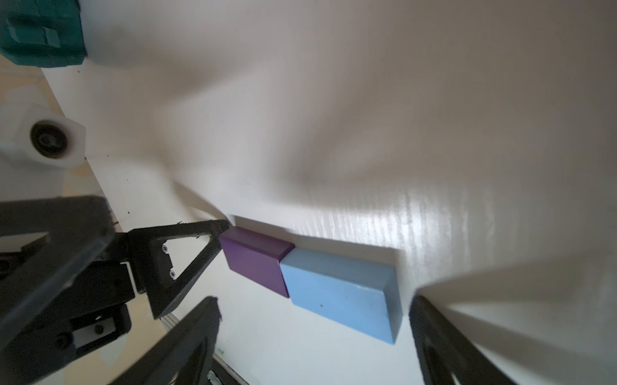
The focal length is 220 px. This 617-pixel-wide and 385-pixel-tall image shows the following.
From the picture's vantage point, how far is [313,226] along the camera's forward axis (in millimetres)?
116

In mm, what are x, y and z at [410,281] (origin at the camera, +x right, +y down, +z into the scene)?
(44, 37, 95)

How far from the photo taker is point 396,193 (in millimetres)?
85

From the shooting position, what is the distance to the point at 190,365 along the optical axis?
82mm

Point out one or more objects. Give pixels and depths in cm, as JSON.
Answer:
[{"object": "light blue block", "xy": [340, 299], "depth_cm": 9.8}]

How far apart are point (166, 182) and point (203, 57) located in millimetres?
132

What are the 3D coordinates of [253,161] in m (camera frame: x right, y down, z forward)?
(-0.032, -0.015, 0.122)

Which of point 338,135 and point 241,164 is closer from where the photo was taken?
point 338,135

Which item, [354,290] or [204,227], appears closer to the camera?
[354,290]

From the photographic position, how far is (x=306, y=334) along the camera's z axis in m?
0.156

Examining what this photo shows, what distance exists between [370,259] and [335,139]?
0.182ft

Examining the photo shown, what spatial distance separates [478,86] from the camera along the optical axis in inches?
2.38

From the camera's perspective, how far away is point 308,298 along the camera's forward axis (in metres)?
0.113

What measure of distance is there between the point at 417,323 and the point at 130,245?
0.201 meters

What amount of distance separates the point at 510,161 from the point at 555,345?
0.205 feet

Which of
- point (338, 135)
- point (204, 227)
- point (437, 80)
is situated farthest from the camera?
point (204, 227)

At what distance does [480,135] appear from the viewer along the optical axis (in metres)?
0.064

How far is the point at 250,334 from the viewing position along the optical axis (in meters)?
0.213
